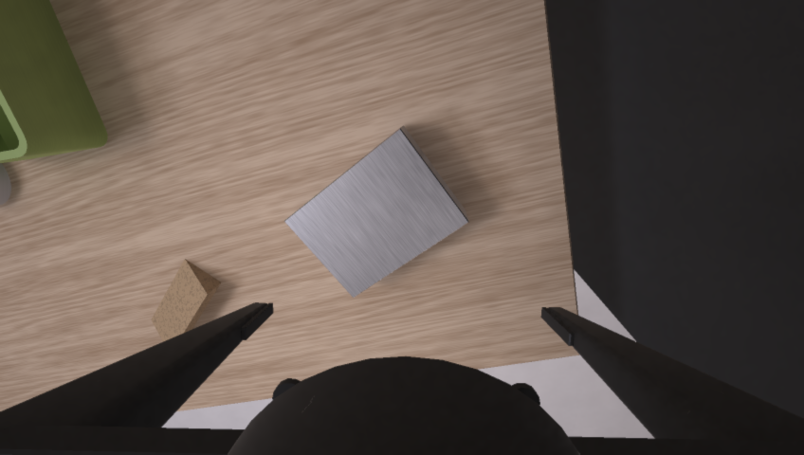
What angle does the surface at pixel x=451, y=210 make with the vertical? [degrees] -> 89
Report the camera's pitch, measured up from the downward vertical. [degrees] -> 21
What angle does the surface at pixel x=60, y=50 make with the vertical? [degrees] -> 0
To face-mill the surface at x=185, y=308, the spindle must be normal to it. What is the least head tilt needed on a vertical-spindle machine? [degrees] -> 28
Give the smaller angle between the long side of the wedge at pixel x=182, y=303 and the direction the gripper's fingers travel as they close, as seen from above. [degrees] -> 53
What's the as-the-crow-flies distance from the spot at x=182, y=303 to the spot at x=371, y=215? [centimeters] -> 24.2
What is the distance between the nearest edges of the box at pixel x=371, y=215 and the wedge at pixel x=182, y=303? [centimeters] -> 12.8
